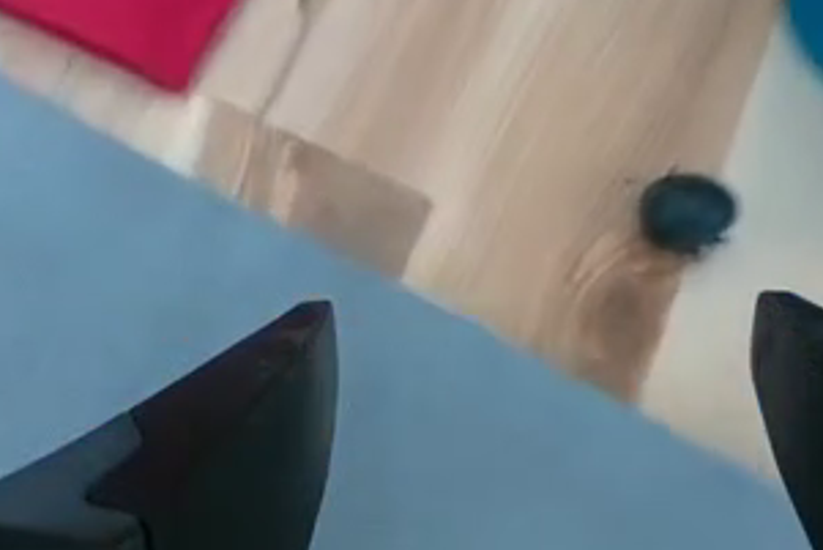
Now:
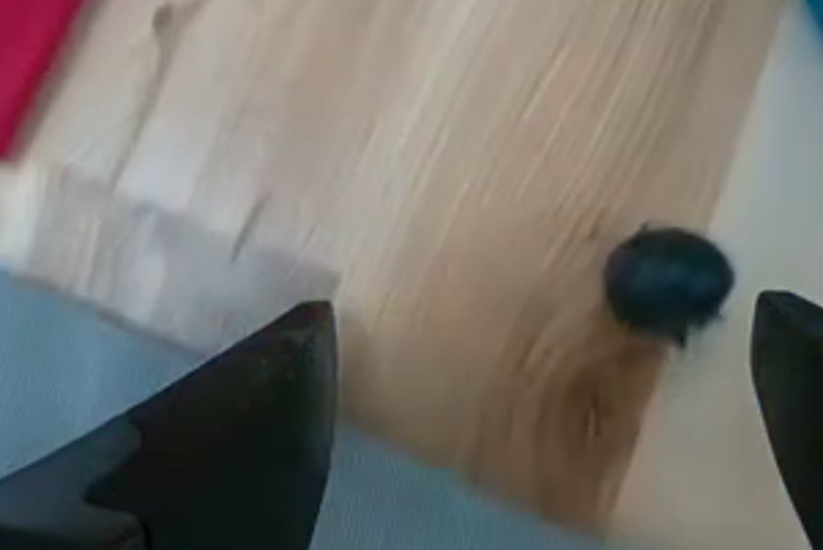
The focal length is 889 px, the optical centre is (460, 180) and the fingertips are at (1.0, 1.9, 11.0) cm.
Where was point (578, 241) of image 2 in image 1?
[618, 183]
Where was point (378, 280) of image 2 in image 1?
[464, 206]
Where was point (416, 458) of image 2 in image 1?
[495, 338]
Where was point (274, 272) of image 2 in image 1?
[383, 193]
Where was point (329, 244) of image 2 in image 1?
[426, 176]
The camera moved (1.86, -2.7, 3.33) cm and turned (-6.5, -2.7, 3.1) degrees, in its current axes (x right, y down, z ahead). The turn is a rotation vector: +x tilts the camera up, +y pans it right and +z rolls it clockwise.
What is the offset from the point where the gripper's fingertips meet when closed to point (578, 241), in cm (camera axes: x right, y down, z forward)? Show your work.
In image 1: (618, 183)
Lens distortion: small
Corrected for the turn = (618, 183) rotated by (6.5, 2.7, -3.1) degrees = (660, 71)
Parallax in y = 71 - 241 = -170 px
Pixels from centre = 71 - 180 = -109 px
Depth = (focal length * move down - pixels from centre * move ahead) / parallax = (889 * (-2.7) - (-109) * 3.33) / (-170) = (-2400.3 - (-362.97)) / (-170) = -2037.33 / (-170) = 12.0 cm
Right of the camera = (x - centre x) * depth / focal length = (578 - 460) * 12.0 / 889 = 1.6 cm
Down from the camera = (y - centre y) * depth / focal length = (241 - 180) * 12.0 / 889 = 0.8 cm
Offset = (right, down, depth) - fingertips = (1.6, 0.8, 12.0) - (1.0, 1.9, 11.0) = (0.6, -1.1, 1.0) cm
If I closed now, would that point be between the fingertips? maybe
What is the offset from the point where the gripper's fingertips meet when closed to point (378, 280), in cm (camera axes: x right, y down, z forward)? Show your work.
In image 1: (464, 206)
Lens distortion: small
Corrected for the turn = (464, 206) rotated by (6.5, 2.7, -3.1) degrees = (505, 104)
Parallax in y = 104 - 280 = -176 px
Pixels from centre = 104 - 180 = -76 px
Depth = (focal length * move down - pixels from centre * move ahead) / parallax = (889 * (-2.7) - (-76) * 3.33) / (-176) = (-2400.3 - (-253.08)) / (-176) = -2147.22 / (-176) = 12.2 cm
Right of the camera = (x - centre x) * depth / focal length = (378 - 460) * 12.2 / 889 = -1.1 cm
Down from the camera = (y - centre y) * depth / focal length = (280 - 180) * 12.2 / 889 = 1.4 cm
Offset = (right, down, depth) - fingertips = (-1.1, 1.4, 12.2) - (1.0, 1.9, 11.0) = (-2.1, -0.5, 1.2) cm
If I closed now, would that point be between the fingertips? maybe
